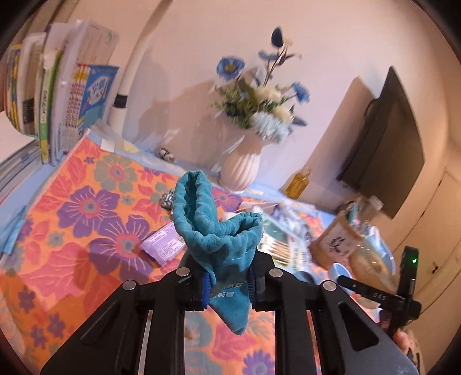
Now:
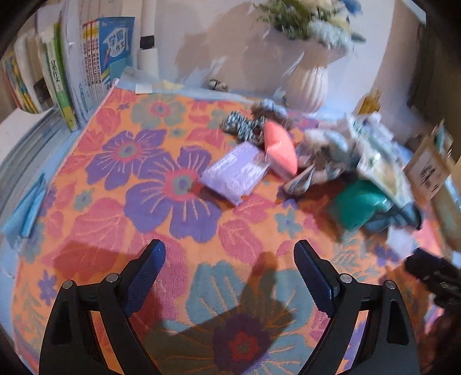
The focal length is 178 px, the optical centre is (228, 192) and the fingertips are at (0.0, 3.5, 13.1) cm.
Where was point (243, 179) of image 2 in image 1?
[168, 250]
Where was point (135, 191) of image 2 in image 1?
[95, 244]
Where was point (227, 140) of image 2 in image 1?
[163, 215]
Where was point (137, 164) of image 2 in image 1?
[97, 221]
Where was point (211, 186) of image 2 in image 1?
[147, 252]
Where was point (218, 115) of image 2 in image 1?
[160, 189]
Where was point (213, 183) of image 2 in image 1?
[149, 250]
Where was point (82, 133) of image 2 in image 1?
[54, 175]
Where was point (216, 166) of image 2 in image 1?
[152, 238]
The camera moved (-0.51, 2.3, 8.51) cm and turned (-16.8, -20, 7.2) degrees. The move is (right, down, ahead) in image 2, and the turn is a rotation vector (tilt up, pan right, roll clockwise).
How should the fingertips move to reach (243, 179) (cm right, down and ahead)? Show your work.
Match in image 1: (168, 250)
Lens distortion: too large to triangulate
Depth by eye ≈ 15.2 cm
Right of the camera = (x - centre x) × depth / focal length = (243 - 228) × 15.2 / 178 = 1.3 cm
Down from the camera = (y - centre y) × depth / focal length = (179 - 192) × 15.2 / 178 = -1.1 cm
Offset = (right, down, depth) - fingertips = (1.3, -1.1, 15.2) - (0.0, 3.5, 13.1) = (1.3, -4.6, 2.1) cm
Between the fingers? no
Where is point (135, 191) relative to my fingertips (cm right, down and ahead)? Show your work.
Match in image 1: (95, 244)
Lens distortion: too large to triangulate
Depth by eye ≈ 15.3 cm
Right of the camera ≈ -8.9 cm
Down from the camera ≈ -0.1 cm
Offset = (right, down, depth) - fingertips = (-8.9, -0.1, 15.3) - (0.0, 3.5, 13.1) = (-8.9, -3.6, 2.2) cm
Between the fingers? no
